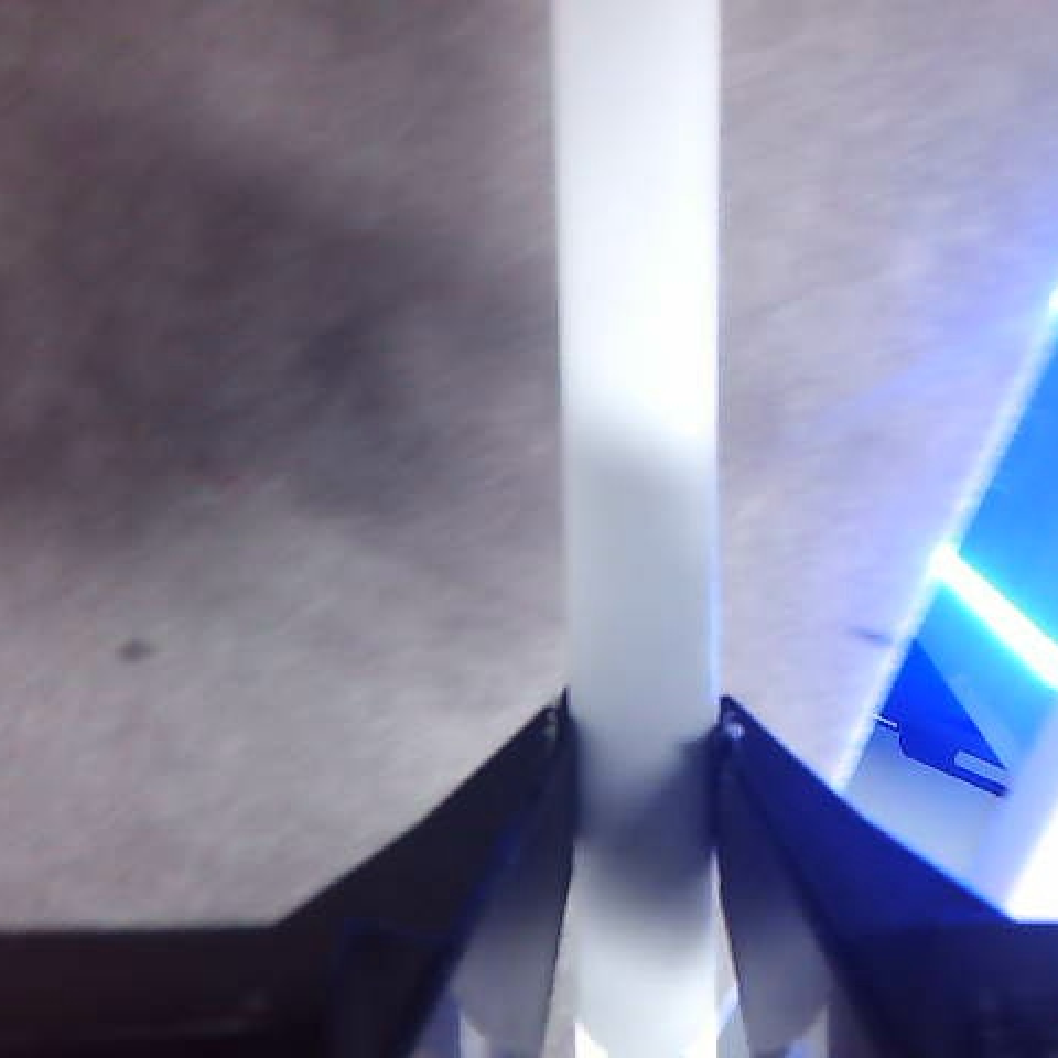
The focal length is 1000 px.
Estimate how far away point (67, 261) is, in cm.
20.2
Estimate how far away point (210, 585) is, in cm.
21.4
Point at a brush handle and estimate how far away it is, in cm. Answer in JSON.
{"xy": [640, 554], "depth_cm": 11.4}
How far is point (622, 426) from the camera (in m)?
0.11
